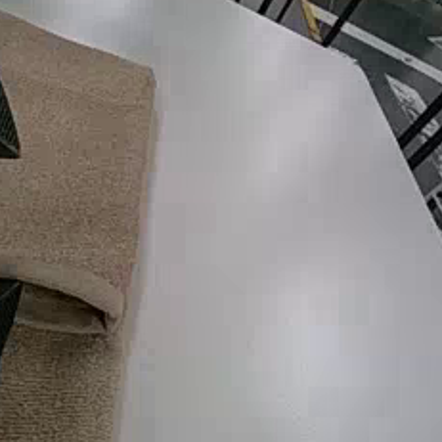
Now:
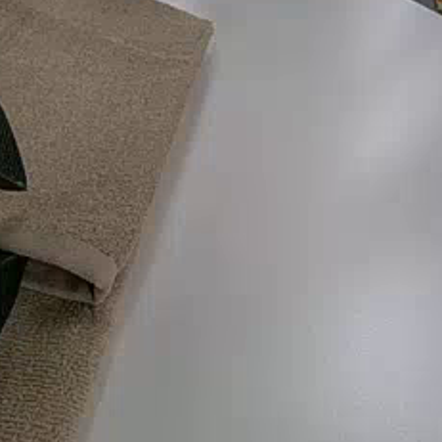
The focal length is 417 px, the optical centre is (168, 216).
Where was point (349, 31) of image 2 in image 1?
[251, 61]
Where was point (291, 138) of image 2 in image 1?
[221, 151]
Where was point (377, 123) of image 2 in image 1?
[285, 135]
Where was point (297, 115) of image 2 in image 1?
[222, 132]
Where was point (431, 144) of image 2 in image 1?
[328, 150]
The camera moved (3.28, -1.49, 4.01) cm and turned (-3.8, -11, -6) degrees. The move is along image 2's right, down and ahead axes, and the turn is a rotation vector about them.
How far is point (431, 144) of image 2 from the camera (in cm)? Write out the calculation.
Match in image 1: (328, 150)
Lens distortion: small
Without the rotation = (328, 150) rotated by (3.8, 11, 6) degrees = (440, 137)
Disparity in x = 440 - 431 = 9 px, too small to triangulate
Depth by eye ≈ 40.3 cm
